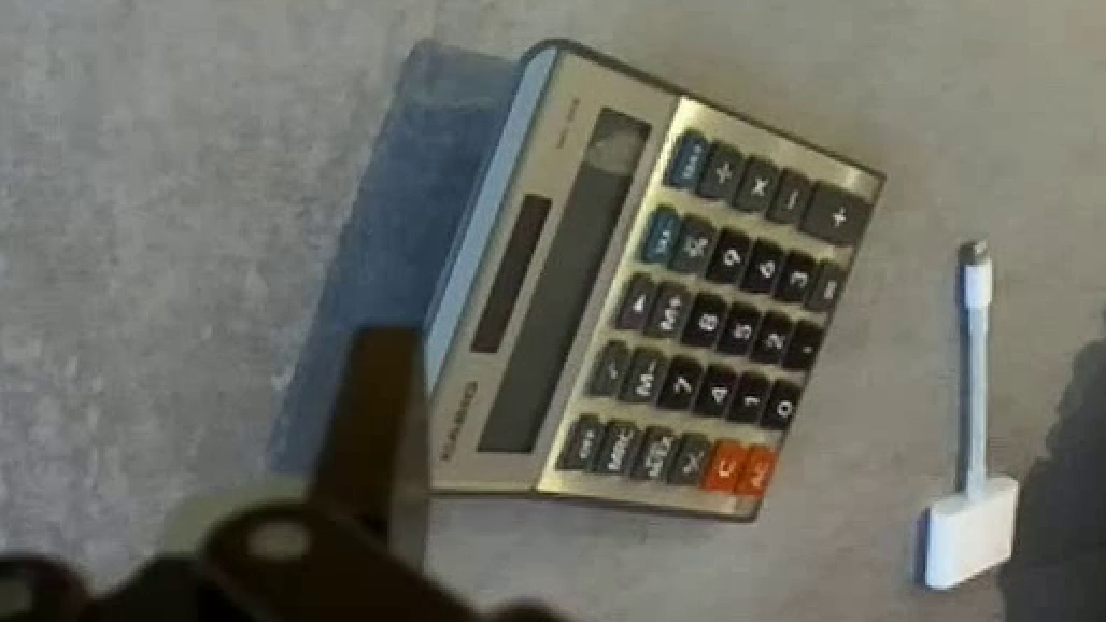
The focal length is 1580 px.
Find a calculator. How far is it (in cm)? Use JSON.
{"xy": [653, 261], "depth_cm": 37.5}
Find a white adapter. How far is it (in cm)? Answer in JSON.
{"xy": [977, 513], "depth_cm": 50.5}
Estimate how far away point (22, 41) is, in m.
0.29
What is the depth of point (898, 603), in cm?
50.4
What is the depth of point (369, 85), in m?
0.33
